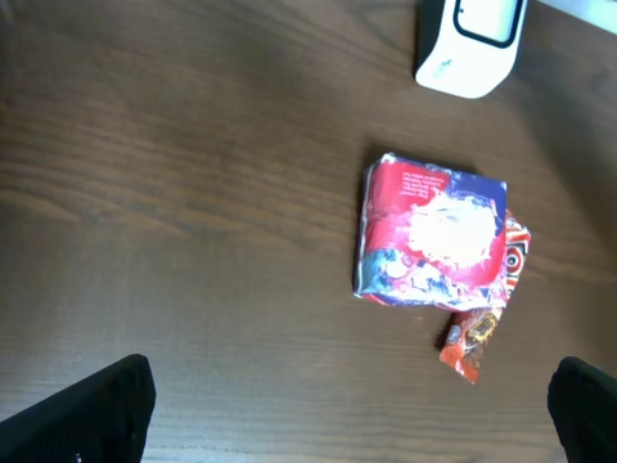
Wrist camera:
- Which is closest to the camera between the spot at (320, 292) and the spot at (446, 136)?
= spot at (320, 292)
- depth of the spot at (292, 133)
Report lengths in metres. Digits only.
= 0.381
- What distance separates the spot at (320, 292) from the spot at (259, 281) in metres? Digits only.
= 0.055
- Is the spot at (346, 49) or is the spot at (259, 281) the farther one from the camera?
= spot at (346, 49)
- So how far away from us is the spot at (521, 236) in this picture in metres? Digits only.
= 0.396
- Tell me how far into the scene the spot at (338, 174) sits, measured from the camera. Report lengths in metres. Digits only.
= 0.388
